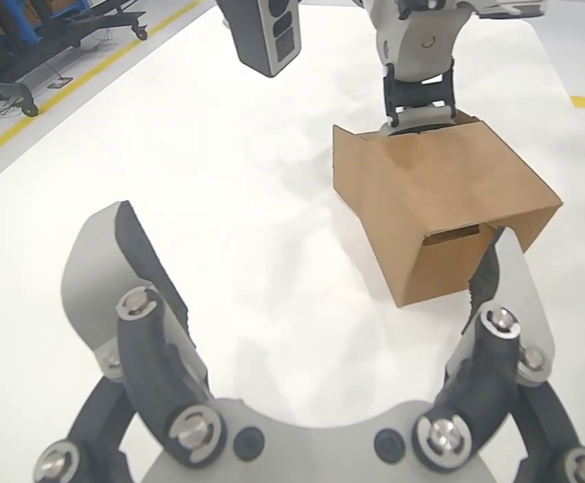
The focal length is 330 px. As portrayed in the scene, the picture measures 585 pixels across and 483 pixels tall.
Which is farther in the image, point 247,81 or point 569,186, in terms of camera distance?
point 247,81

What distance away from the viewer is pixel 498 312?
79 mm

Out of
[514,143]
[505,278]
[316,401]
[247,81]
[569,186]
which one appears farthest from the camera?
[247,81]

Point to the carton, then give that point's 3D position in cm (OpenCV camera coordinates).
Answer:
(444, 186), at (8.3, -3.0, 17.2)

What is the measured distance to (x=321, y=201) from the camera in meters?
0.283

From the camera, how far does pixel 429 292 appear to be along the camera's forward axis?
209mm

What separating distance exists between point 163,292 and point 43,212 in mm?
287

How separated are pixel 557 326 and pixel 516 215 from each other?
3.77 inches

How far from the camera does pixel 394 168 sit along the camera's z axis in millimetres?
185

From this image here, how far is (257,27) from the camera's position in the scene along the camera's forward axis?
17.2 centimetres

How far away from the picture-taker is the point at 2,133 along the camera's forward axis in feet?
5.515

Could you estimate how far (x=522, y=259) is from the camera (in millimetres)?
96

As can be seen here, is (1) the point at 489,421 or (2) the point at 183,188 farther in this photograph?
(2) the point at 183,188

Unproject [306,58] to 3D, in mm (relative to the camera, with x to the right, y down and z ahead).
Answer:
(19, -264, 453)

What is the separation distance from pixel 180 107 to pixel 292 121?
146mm

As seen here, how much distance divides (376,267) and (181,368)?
0.603 ft

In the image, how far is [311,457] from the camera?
6.1cm

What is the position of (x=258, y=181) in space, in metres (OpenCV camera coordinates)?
(-0.032, -0.055, 0.306)
